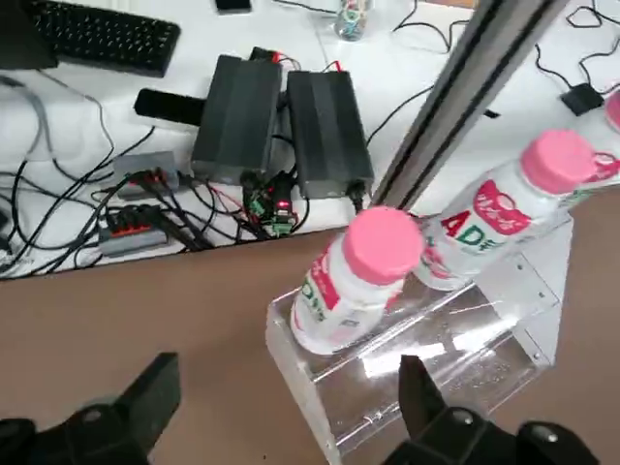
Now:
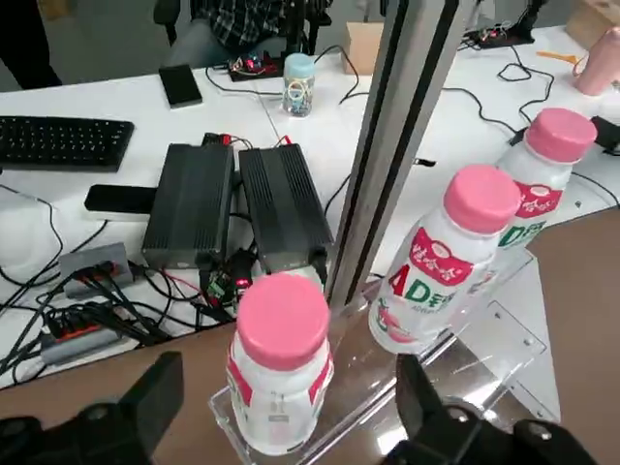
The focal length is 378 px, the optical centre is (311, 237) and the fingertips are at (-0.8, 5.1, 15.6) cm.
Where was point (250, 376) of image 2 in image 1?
[341, 285]
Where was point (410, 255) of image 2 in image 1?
[473, 202]
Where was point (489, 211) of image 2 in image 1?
[563, 174]
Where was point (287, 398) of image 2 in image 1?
[367, 307]
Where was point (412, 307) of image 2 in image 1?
[461, 248]
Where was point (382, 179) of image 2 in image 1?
[448, 128]
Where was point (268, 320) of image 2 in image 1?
[374, 243]
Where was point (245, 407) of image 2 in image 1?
[324, 310]
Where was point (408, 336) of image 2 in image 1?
[449, 273]
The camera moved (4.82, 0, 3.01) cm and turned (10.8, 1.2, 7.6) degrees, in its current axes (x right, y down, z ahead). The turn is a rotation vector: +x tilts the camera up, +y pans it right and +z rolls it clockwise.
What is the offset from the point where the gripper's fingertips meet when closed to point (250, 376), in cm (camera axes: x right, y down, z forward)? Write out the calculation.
Match in image 1: (341, 285)
Lens distortion: small
Without the rotation = (341, 285) rotated by (-10.8, -1.2, -7.6) degrees = (345, 356)
Shift in x = 345 − 250 = 95 px
Pixels from centre = 345 − 311 = 34 px
Depth = (focal length × move right − pixels from centre × move ahead) / shift = (378 × 4.82 − 34 × 3.01) / 95 = (1821.96 − 102.34) / 95 = 1719.62 / 95 = 18.1 cm
Right of the camera = (x − centre x) × depth / focal length = (250 − 311) × 18.1 / 378 = -2.9 cm
Down from the camera = (y − centre y) × depth / focal length = (376 − 237) × 18.1 / 378 = 6.7 cm
Offset = (right, down, depth) − fingertips = (-2.9, 6.7, 18.1) − (-0.8, 5.1, 15.6) = (-2.1, 1.6, 2.5) cm
Between the fingers? no
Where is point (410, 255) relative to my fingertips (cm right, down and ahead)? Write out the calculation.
Match in image 1: (473, 202)
Lens distortion: small
Without the rotation = (473, 202) rotated by (-10.8, -1.2, -7.6) degrees = (462, 253)
Shift in x = 462 − 410 = 52 px
Pixels from centre = 462 − 311 = 151 px
Depth = (focal length × move right − pixels from centre × move ahead) / shift = (378 × 4.82 − 151 × 3.01) / 52 = (1821.96 − 454.51) / 52 = 1367.45 / 52 = 26.3 cm
Right of the camera = (x − centre x) × depth / focal length = (410 − 311) × 26.3 / 378 = 6.9 cm
Down from the camera = (y − centre y) × depth / focal length = (255 − 237) × 26.3 / 378 = 1.3 cm
Offset = (right, down, depth) − fingertips = (6.9, 1.3, 26.3) − (-0.8, 5.1, 15.6) = (7.7, -3.8, 10.7) cm
Between the fingers? no
